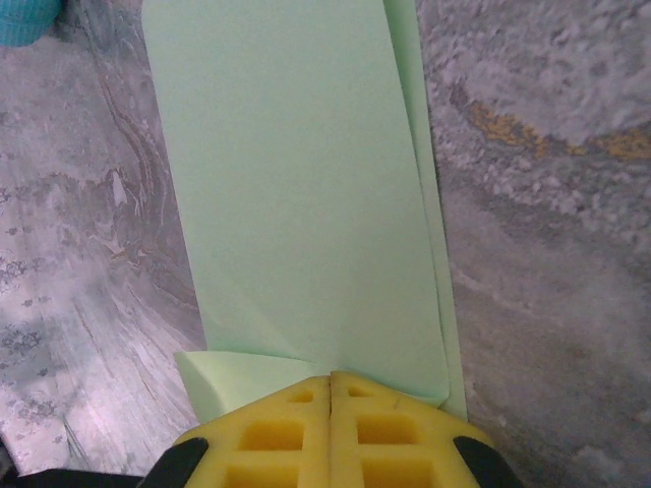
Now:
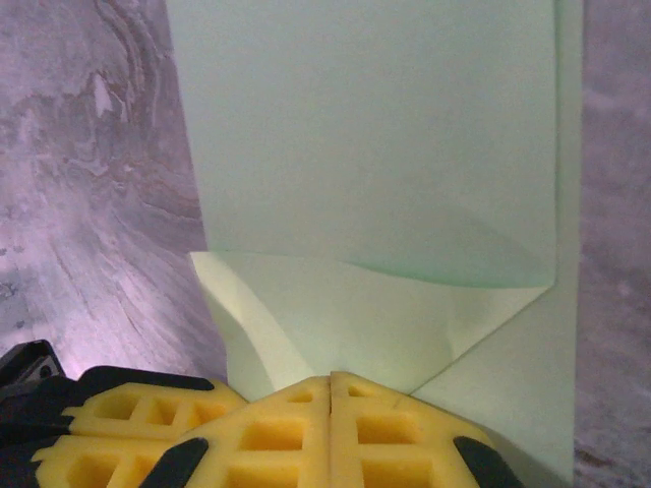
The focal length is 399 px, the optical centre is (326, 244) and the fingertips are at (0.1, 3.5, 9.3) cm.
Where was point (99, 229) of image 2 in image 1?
[116, 298]
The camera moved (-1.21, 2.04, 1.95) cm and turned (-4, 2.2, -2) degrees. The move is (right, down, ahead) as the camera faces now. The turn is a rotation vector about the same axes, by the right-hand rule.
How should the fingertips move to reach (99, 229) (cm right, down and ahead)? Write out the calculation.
Same point in image 1: (116, 298)
Lens distortion: small
Corrected for the turn = (116, 298) rotated by (4, -2.2, 2) degrees = (96, 263)
Shift in y = 263 - 229 = 34 px
Pixels from centre = 263 - 244 = 19 px
Depth = (focal length * move down - pixels from centre * move ahead) / shift = (399 * 2.04 - 19 * 1.95) / 34 = (813.96 - 37.05) / 34 = 776.91 / 34 = 22.9 cm
Right of the camera ~ -13.2 cm
Down from the camera ~ -0.9 cm
From the fingertips = (right, down, depth) - fingertips = (-13.2, -0.9, 22.9) - (0.1, 3.5, 9.3) = (-13.3, -4.4, 13.6) cm
Between the fingers? no
